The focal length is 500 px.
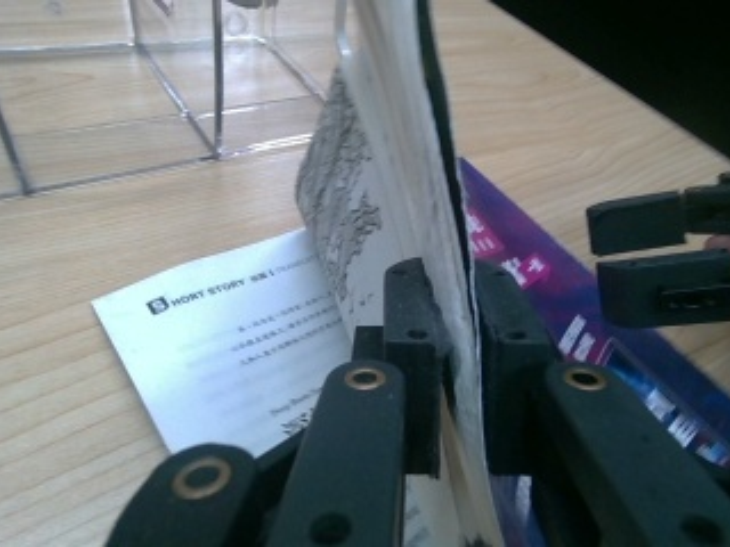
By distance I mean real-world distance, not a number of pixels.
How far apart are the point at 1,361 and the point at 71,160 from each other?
0.332ft

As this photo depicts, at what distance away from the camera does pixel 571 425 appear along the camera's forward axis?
6.0 cm

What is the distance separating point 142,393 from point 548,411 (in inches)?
5.28

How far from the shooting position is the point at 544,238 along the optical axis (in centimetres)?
24.0

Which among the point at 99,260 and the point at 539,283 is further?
the point at 539,283

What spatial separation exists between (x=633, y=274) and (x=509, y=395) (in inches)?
4.16

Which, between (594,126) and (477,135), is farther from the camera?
(594,126)

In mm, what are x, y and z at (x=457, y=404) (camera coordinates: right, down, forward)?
(15, 22, 82)

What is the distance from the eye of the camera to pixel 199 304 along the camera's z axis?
185mm

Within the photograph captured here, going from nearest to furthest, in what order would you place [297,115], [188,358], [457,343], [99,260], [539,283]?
[457,343]
[188,358]
[99,260]
[539,283]
[297,115]

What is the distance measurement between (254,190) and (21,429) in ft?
0.428

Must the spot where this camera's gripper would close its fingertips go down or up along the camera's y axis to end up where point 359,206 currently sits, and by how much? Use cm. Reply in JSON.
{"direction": "up", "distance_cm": 2.9}

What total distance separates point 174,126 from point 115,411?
0.155 m

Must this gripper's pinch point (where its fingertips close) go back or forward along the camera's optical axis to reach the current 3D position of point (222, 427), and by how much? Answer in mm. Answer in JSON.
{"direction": "forward", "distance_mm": 45}

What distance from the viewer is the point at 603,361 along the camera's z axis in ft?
0.647

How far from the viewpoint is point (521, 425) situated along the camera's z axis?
0.251 ft

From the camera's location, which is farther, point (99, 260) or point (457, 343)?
point (99, 260)

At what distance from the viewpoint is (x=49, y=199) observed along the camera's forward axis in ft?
0.680

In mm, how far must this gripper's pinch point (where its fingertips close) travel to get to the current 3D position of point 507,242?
132

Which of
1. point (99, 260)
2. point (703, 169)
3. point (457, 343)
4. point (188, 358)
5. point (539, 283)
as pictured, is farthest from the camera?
point (703, 169)

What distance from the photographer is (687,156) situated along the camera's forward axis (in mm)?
357

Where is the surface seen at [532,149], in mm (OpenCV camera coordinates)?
(109, -80, 314)

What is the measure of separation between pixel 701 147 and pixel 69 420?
44.0 centimetres

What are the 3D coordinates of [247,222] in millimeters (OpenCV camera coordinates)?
(-51, -22, 220)

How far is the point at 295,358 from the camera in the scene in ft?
0.588

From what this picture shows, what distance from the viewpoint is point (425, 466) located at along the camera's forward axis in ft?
0.256

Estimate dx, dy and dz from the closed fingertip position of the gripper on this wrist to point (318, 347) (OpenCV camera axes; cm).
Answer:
(-3.3, 2.0, 7.1)
